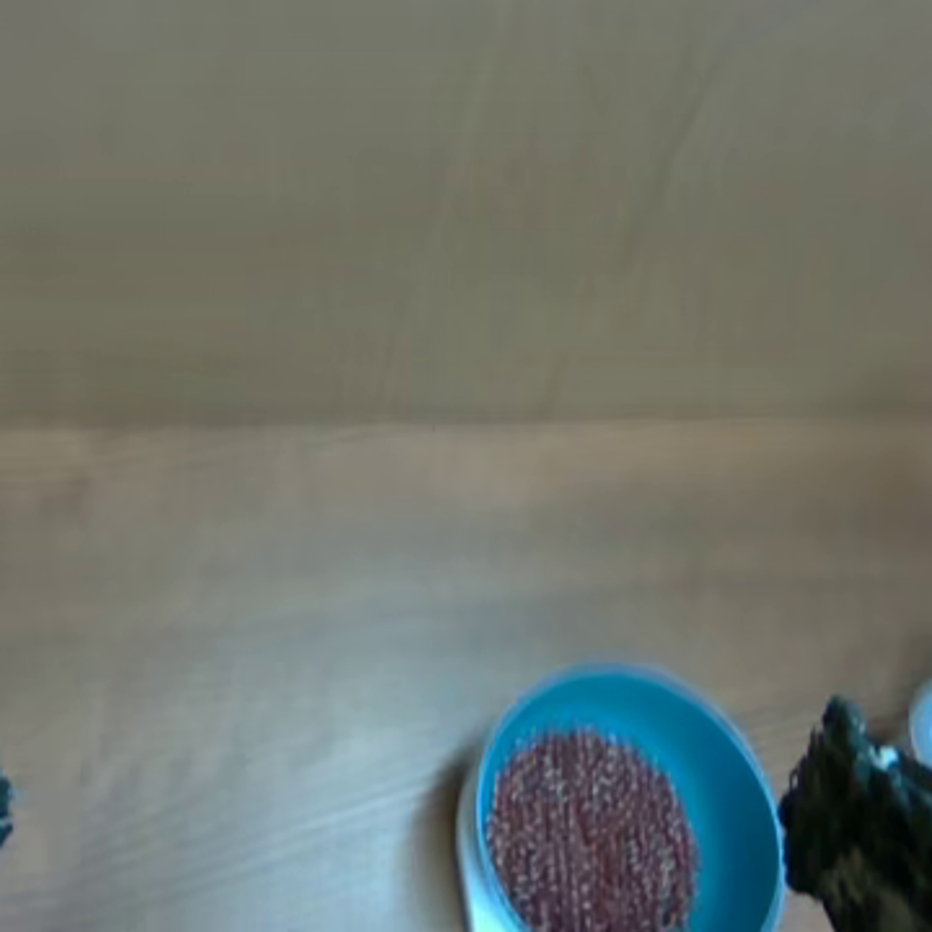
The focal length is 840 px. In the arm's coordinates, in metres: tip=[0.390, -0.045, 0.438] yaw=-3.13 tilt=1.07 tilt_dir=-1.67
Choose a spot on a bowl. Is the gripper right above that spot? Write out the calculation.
Bowl: at (622, 700)
Going straight down, the gripper lands: below the image
Gap right in the image ~ 0.207 m
Gap up in the image ~ 0.148 m
Image right, in the arm's axes = (cos(yaw), sin(yaw)) = (cos(-3.13), sin(-3.13)) = (-1.000, -0.012)
Image up, in the arm's axes = (-sin(yaw), cos(yaw)) = (0.012, -1.000)
Move = gap right * image right + gap up * image up = 0.207 * (-1.000, -0.012) + 0.148 * (0.012, -1.000) = (-0.205, -0.150) m
Target = tip + move = (0.390, -0.045) + (-0.205, -0.150) = (0.185, -0.195) m
Distance to move = sqrt((-0.205)**2 + (-0.150)**2) = 0.254 m
Lined up (within 0.02 m)? 0.254 >= 0.02, so no
